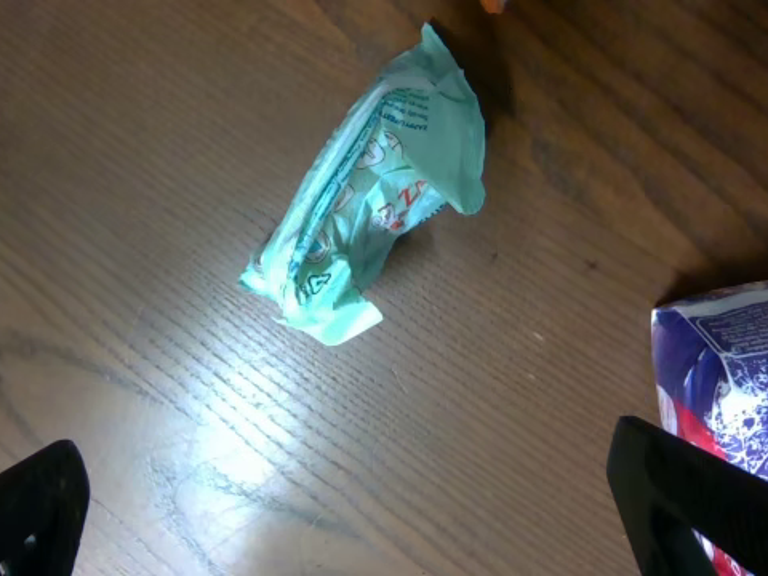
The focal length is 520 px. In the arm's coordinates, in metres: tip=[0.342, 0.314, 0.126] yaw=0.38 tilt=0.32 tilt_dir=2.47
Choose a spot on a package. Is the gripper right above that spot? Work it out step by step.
Package: at (751, 341)
Where the gripper would land: (385, 320)
Gap right in the picture ≈ 0.118 m
Gap up in the picture ≈ 0.007 m, after correcting for the viewing angle (in raw pixels, the point is below the landing spot)
Picture right, in the arm's axes = (cos(yaw), sin(yaw)) = (cos(0.38), sin(0.38)) = (0.929, 0.371)
Picture up, in the arm's axes = (-sin(yaw), cos(yaw)) = (-0.371, 0.929)
Move = gap right × picture right + gap up × picture up = 0.118 × (0.929, 0.371) + 0.007 × (-0.371, 0.929) = (0.107, 0.050) m
Goal = tip + move = (0.342, 0.314) + (0.107, 0.050) = (0.449, 0.364) m
Length of the move = √(0.107² + 0.050²) = 0.118 m
Lined up (within 0.02 m)? 0.118 ≥ 0.02, so no
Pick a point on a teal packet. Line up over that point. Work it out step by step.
Teal packet: at (413, 112)
Where the gripper would land: (385, 320)
Gap right in the picture ≈ 0.011 m
Gap up in the picture ≈ 0.078 m
Picture right, in the arm's axes = (cos(yaw), sin(yaw)) = (cos(0.38), sin(0.38)) = (0.929, 0.371)
Picture up, in the arm's axes = (-sin(yaw), cos(yaw)) = (-0.371, 0.929)
Move = gap right × picture right + gap up × picture up = 0.011 × (0.929, 0.371) + 0.078 × (-0.371, 0.929) = (-0.019, 0.077) m
Goal = tip + move = (0.342, 0.314) + (-0.019, 0.077) = (0.323, 0.391) m
Length of the move = √((-0.019)² + 0.077²) = 0.079 m
Lined up already (within 0.02 m)? 0.079 ≥ 0.02, so no
